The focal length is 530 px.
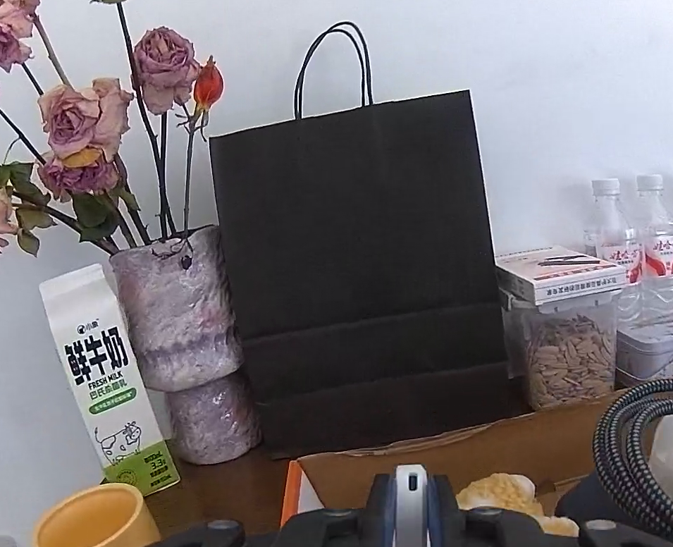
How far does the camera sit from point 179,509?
0.452 metres

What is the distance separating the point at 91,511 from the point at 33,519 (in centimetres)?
50.3

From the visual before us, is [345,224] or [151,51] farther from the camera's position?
[345,224]

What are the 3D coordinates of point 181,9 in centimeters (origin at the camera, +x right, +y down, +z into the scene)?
(-19.7, -32.8, 57.1)

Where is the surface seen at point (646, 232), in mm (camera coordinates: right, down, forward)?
(356, -59, 538)

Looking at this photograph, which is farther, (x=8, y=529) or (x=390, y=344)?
(x=8, y=529)

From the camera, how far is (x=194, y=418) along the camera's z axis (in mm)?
527

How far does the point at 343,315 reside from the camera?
50.1 centimetres

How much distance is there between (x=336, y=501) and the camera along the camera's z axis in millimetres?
364

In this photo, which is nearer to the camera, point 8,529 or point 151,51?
point 151,51

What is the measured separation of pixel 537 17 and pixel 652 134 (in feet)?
0.665

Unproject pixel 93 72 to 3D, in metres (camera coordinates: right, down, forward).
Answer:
(-0.311, -0.262, 0.583)

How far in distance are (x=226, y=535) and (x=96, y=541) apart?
348mm

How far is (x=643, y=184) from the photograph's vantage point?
543mm

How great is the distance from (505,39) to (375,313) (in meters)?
0.358

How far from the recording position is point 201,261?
508 mm

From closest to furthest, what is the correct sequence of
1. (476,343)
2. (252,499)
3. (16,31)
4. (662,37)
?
(16,31) < (252,499) < (476,343) < (662,37)

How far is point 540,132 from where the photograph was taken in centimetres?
56.9

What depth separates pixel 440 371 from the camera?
49.9cm

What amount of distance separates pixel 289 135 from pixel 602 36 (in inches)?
15.83

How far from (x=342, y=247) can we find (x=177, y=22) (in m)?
0.360

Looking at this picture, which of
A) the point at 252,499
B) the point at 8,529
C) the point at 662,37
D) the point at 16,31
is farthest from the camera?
the point at 8,529

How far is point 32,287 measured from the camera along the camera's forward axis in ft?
2.075
